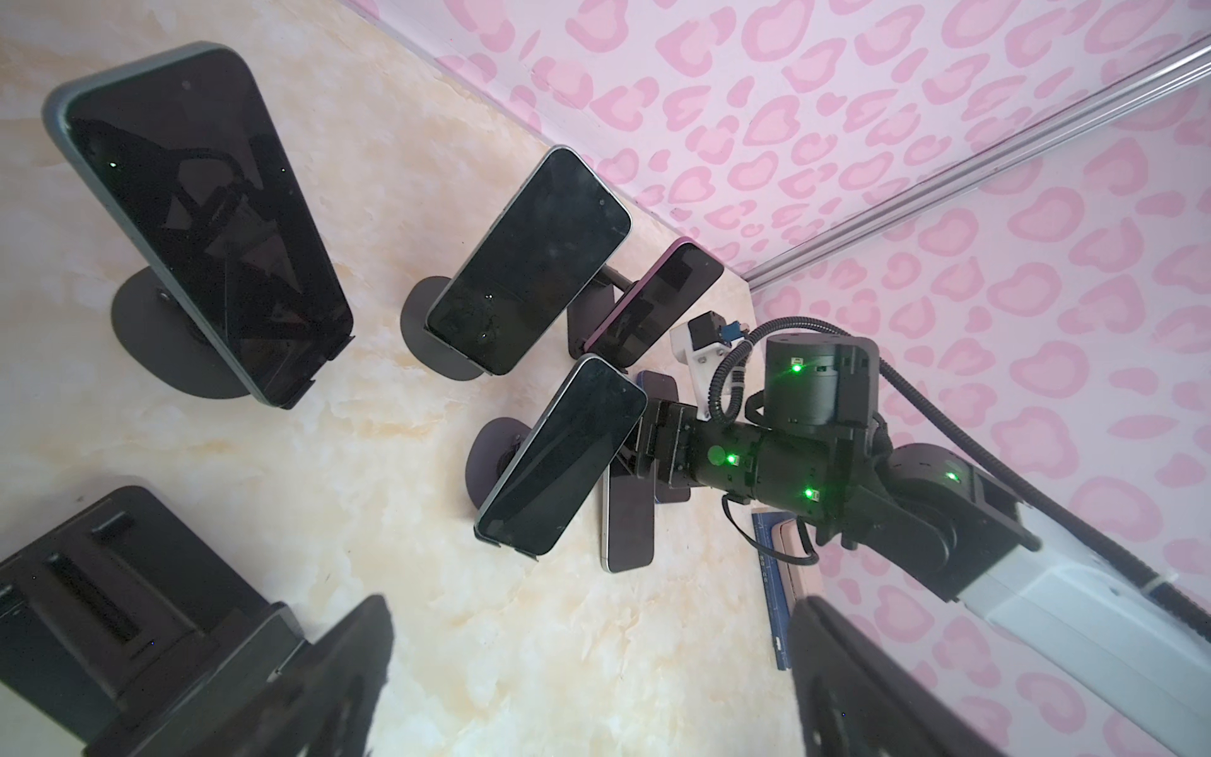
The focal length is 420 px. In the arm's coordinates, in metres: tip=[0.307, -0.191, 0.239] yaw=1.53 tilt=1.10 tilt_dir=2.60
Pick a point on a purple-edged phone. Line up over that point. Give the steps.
Purple-edged phone: at (683, 274)
Where the gripper would land: (312, 603)
Gap right in the image ≈ 0.209 m
Gap up in the image ≈ 0.250 m
Image right, in the arm's axes = (cos(yaw), sin(yaw)) = (cos(1.53), sin(1.53)) = (0.041, 0.999)
Image up, in the arm's axes = (-sin(yaw), cos(yaw)) = (-0.999, 0.041)
Move = gap right · image right + gap up · image up = 0.209 · (0.041, 0.999) + 0.250 · (-0.999, 0.041) = (-0.241, 0.219) m
Target = tip + move = (0.307, -0.191) + (-0.241, 0.219) = (0.066, 0.028) m
Length of the move = √((-0.241)² + 0.219²) = 0.326 m
Lined up to begin with (within 0.02 m)? 0.326 ≥ 0.02, so no
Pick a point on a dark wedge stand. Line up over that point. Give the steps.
Dark wedge stand: at (590, 306)
Where the gripper would land: (312, 603)
Gap right in the image ≈ 0.206 m
Gap up in the image ≈ 0.275 m
Image right, in the arm's axes = (cos(yaw), sin(yaw)) = (cos(1.53), sin(1.53)) = (0.041, 0.999)
Image up, in the arm's axes = (-sin(yaw), cos(yaw)) = (-0.999, 0.041)
Move = gap right · image right + gap up · image up = 0.206 · (0.041, 0.999) + 0.275 · (-0.999, 0.041) = (-0.266, 0.217) m
Target = tip + move = (0.307, -0.191) + (-0.266, 0.217) = (0.041, 0.026) m
Length of the move = √((-0.266)² + 0.217²) = 0.343 m
Lined up to begin with (within 0.02 m)? 0.343 ≥ 0.02, so no
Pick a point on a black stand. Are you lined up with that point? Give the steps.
Black stand: at (157, 332)
Where the gripper would land: (312, 603)
Gap right in the image ≈ -0.105 m
Gap up in the image ≈ 0.127 m
Image right, in the arm's axes = (cos(yaw), sin(yaw)) = (cos(1.53), sin(1.53)) = (0.041, 0.999)
Image up, in the arm's axes = (-sin(yaw), cos(yaw)) = (-0.999, 0.041)
Move = gap right · image right + gap up · image up = -0.105 · (0.041, 0.999) + 0.127 · (-0.999, 0.041) = (-0.131, -0.100) m
Target = tip + move = (0.307, -0.191) + (-0.131, -0.100) = (0.176, -0.291) m
Length of the move = √((-0.131)² + (-0.100)²) = 0.165 m
Lined up (within 0.02 m)? 0.165 ≥ 0.02, so no
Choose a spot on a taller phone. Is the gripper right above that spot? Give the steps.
Taller phone: at (561, 227)
Where the gripper would land: (312, 603)
Gap right in the image ≈ 0.060 m
Gap up in the image ≈ 0.204 m
Image right, in the arm's axes = (cos(yaw), sin(yaw)) = (cos(1.53), sin(1.53)) = (0.041, 0.999)
Image up, in the arm's axes = (-sin(yaw), cos(yaw)) = (-0.999, 0.041)
Move = gap right · image right + gap up · image up = 0.060 · (0.041, 0.999) + 0.204 · (-0.999, 0.041) = (-0.201, 0.068) m
Target = tip + move = (0.307, -0.191) + (-0.201, 0.068) = (0.106, -0.123) m
Length of the move = √((-0.201)² + 0.068²) = 0.212 m
Lined up (within 0.02 m)? 0.212 ≥ 0.02, so no
